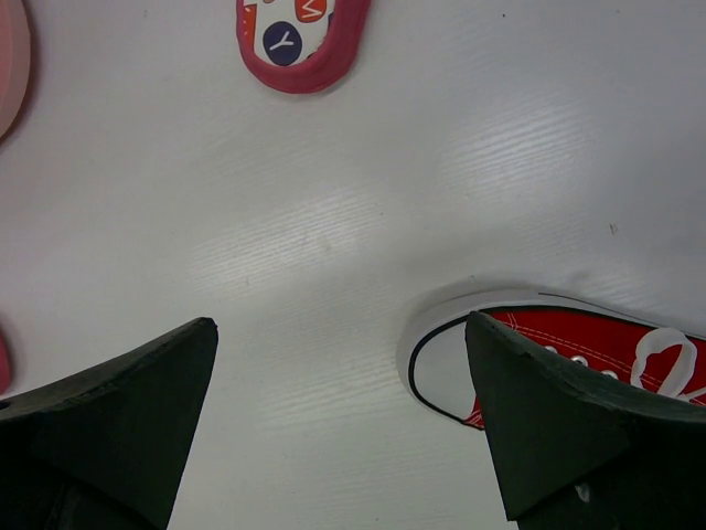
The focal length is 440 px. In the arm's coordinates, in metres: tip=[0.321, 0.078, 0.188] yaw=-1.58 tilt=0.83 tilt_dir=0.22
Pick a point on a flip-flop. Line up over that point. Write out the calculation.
Flip-flop: at (300, 44)
Spot straight below the gripper: (406, 279)
Gap right in the picture ≈ -0.056 m
Gap up in the picture ≈ 0.146 m
Picture right, in the arm's axes = (cos(yaw), sin(yaw)) = (cos(-1.58), sin(-1.58)) = (-0.009, -1.000)
Picture up, in the arm's axes = (-sin(yaw), cos(yaw)) = (1.000, -0.009)
Move = gap right × picture right + gap up × picture up = -0.056 × (-0.009, -1.000) + 0.146 × (1.000, -0.009) = (0.147, 0.055) m
New position = tip + move = (0.321, 0.078) + (0.147, 0.055) = (0.468, 0.133) m
Length of the move = √(0.147² + 0.055²) = 0.157 m
Lined up before moving (within 0.02 m)? 0.157 ≥ 0.02, so no
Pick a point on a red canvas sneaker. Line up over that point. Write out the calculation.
Red canvas sneaker: at (653, 358)
Spot straight below the gripper: (406, 279)
Gap right in the picture ≈ 0.133 m
Gap up in the picture ≈ -0.035 m
Picture right, in the arm's axes = (cos(yaw), sin(yaw)) = (cos(-1.58), sin(-1.58)) = (-0.009, -1.000)
Picture up, in the arm's axes = (-sin(yaw), cos(yaw)) = (1.000, -0.009)
Move = gap right × picture right + gap up × picture up = 0.133 × (-0.009, -1.000) + (-0.035) × (1.000, -0.009) = (-0.036, -0.133) m
New position = tip + move = (0.321, 0.078) + (-0.036, -0.133) = (0.285, -0.055) m
Length of the move = √((-0.036)² + (-0.133)²) = 0.138 m
Lined up before moving (within 0.02 m)? 0.138 ≥ 0.02, so no
